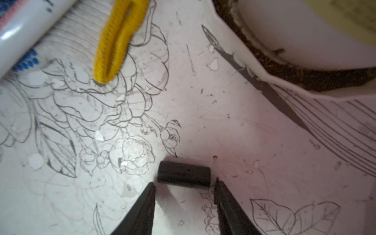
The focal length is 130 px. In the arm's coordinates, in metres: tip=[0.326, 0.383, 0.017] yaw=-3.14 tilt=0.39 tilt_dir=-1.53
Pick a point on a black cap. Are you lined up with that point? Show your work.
Black cap: at (184, 176)
Going straight down, the gripper lands at: (182, 187)
Gap right in the picture ≈ 0.001 m
Gap up in the picture ≈ 0.013 m
Picture right, in the arm's axes = (cos(yaw), sin(yaw)) = (cos(-3.14), sin(-3.14)) = (-1.000, -0.002)
Picture up, in the arm's axes = (-sin(yaw), cos(yaw)) = (0.002, -1.000)
Move = gap right × picture right + gap up × picture up = 0.001 × (-1.000, -0.002) + 0.013 × (0.002, -1.000) = (-0.001, -0.013) m
Goal = tip + move = (0.326, 0.383) + (-0.001, -0.013) = (0.325, 0.370) m
Length of the move = √((-0.001)² + (-0.013)²) = 0.013 m
Lined up (within 0.02 m)? 0.013 < 0.02, so yes
